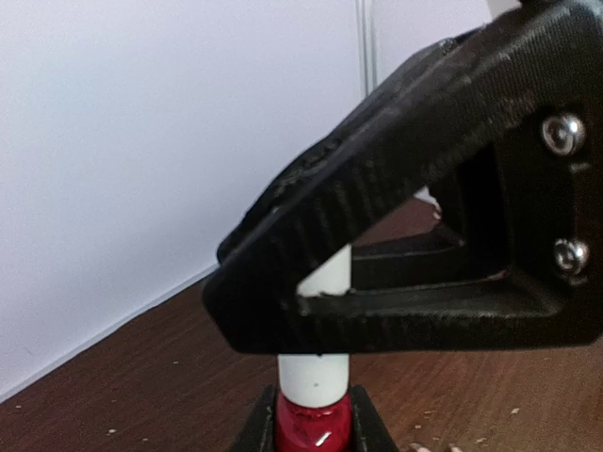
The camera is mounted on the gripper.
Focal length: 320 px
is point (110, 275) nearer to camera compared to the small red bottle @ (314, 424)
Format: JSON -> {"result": false}
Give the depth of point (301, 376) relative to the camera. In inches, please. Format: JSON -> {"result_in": 2.6}
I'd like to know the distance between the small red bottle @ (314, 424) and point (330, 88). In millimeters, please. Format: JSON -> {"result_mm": 697}
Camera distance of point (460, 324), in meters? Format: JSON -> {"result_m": 0.047}
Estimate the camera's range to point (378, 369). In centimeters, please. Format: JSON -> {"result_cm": 37.1}
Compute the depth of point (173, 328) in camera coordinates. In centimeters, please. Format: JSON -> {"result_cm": 45.6}
